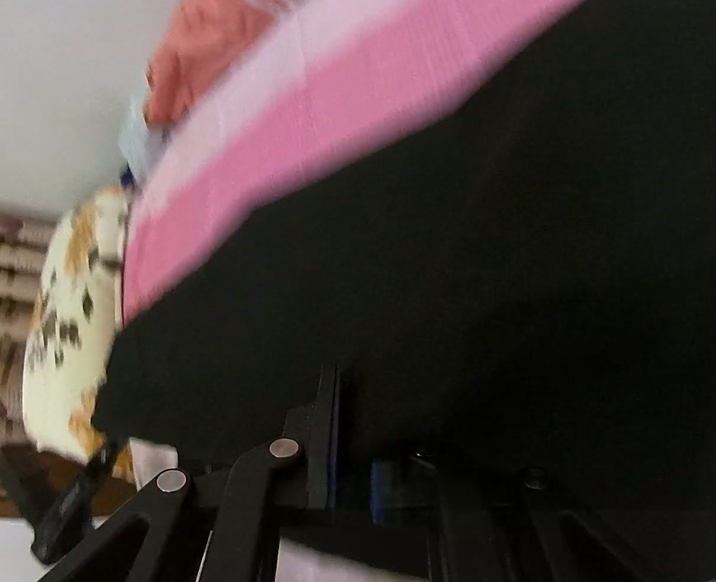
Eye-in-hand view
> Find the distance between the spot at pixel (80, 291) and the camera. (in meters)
Around 0.583 m.
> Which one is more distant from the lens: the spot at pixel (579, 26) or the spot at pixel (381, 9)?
The spot at pixel (381, 9).
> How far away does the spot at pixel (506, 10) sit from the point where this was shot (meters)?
Around 0.161 m.
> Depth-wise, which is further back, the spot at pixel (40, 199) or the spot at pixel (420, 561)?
The spot at pixel (40, 199).
